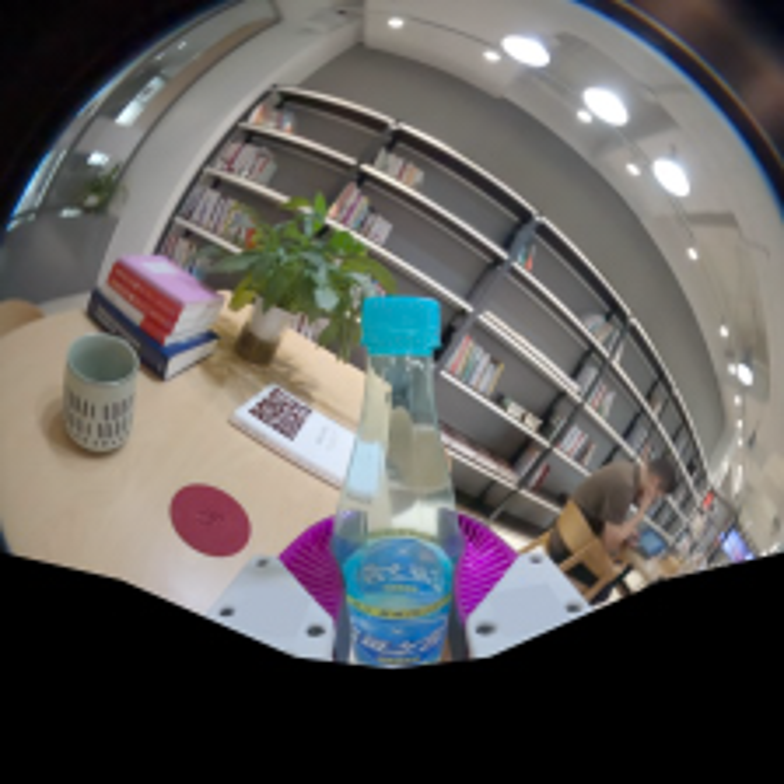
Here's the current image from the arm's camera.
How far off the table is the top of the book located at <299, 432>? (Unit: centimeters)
Its top is 2.0 cm up.

